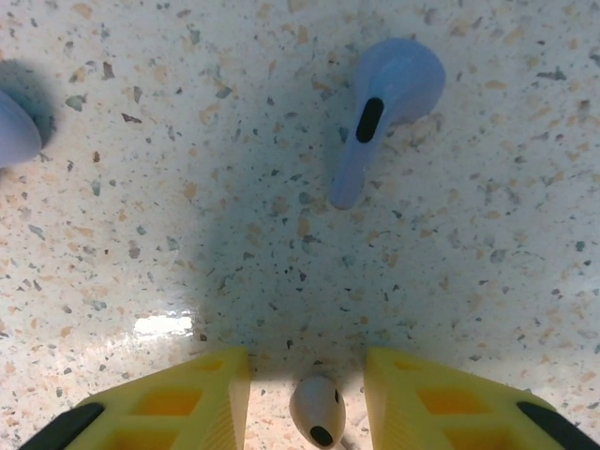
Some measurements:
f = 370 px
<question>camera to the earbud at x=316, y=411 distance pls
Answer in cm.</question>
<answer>8.6 centimetres, roughly.</answer>
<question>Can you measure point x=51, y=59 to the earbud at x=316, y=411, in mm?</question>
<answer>The distance is about 96 millimetres.</answer>
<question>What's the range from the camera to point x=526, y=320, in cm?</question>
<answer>It's about 8.6 centimetres away.</answer>
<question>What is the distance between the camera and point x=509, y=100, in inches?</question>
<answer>I'd say 2.9 inches.</answer>
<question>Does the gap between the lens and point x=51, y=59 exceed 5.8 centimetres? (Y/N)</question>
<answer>Y</answer>
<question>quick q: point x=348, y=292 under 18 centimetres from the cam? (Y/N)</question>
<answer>Y</answer>
